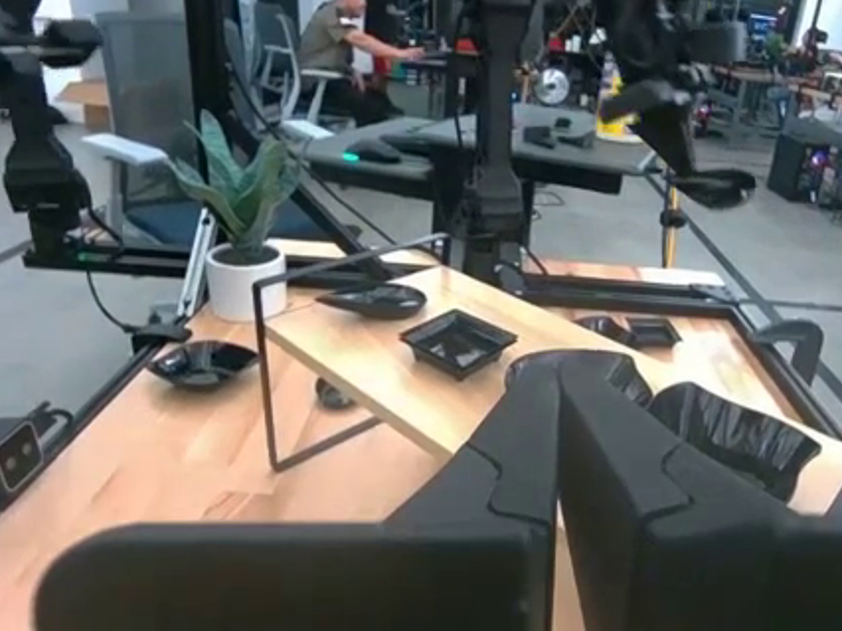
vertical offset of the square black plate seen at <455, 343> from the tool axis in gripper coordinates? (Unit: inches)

Down 5.8 in.

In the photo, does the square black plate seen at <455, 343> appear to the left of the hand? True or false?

True.

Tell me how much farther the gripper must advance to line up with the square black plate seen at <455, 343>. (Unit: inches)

12.4 in.

